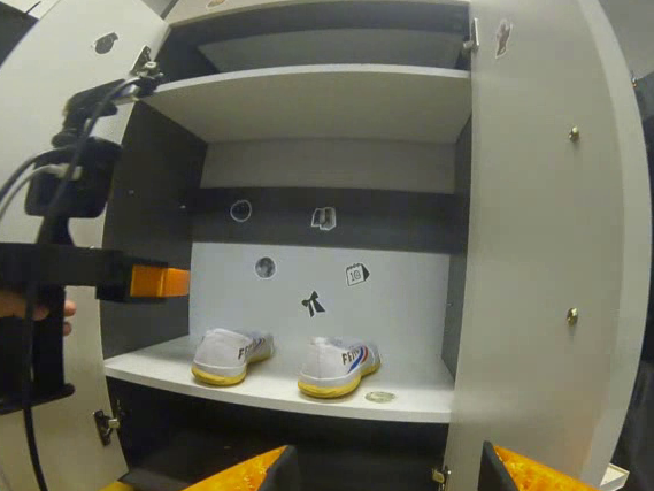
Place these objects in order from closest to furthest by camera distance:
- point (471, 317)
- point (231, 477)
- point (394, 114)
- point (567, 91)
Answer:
point (231, 477) < point (567, 91) < point (471, 317) < point (394, 114)

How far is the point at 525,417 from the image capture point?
158 millimetres

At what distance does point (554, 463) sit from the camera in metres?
0.113

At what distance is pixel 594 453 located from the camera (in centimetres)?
9.0

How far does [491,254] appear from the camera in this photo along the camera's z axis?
0.875 feet

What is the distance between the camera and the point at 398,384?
43.2cm

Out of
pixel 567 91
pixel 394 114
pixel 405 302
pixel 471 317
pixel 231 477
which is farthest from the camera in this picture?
pixel 405 302

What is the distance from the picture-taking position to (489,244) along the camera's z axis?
274 mm

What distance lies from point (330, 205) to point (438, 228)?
198mm

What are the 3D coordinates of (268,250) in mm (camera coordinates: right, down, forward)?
(-108, 8, 672)

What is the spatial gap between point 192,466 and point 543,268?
55.4 centimetres

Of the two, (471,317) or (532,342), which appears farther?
(471,317)

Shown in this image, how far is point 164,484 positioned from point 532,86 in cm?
64.1

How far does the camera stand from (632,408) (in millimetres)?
667

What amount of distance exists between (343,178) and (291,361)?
37.0 cm

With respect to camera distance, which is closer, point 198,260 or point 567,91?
point 567,91

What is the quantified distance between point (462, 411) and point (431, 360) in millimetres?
286

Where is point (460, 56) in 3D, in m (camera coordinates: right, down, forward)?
(0.187, -0.346, 0.480)

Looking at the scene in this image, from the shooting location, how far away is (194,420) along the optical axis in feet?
1.972

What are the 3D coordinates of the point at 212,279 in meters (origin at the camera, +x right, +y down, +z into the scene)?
(-0.223, 0.068, 0.683)

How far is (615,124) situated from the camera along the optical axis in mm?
108

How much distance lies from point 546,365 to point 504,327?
7.0cm

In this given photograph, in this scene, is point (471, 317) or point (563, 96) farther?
point (471, 317)
